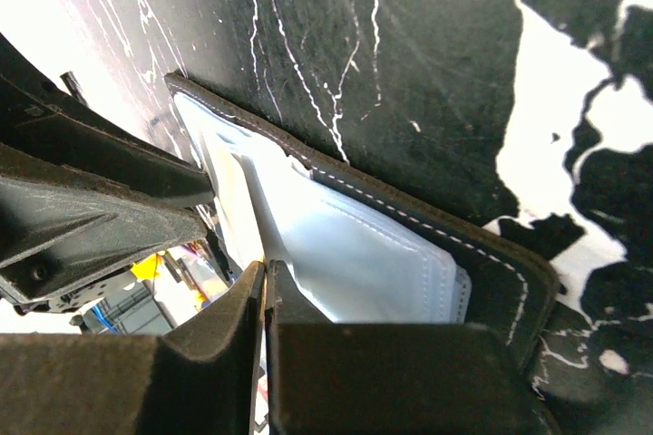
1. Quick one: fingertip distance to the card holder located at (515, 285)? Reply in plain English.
From the end effector fingertips to the card holder located at (515, 285) it is 94 millimetres.
